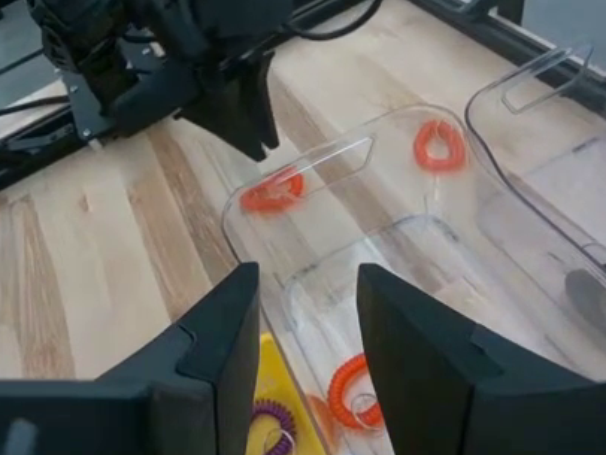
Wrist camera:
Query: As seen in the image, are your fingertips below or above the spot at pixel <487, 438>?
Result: above
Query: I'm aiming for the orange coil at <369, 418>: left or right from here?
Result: right
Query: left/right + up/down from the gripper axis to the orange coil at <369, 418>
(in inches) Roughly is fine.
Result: right 2 in, down 7 in
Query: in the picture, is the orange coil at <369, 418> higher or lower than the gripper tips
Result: lower
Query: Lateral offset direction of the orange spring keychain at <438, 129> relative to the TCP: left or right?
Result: right
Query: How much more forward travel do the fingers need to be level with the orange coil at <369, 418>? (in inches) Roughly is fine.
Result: 6 in
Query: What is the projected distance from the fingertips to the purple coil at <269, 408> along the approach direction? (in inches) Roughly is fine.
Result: 6 in
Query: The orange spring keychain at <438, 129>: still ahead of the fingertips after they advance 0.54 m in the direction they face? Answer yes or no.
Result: no
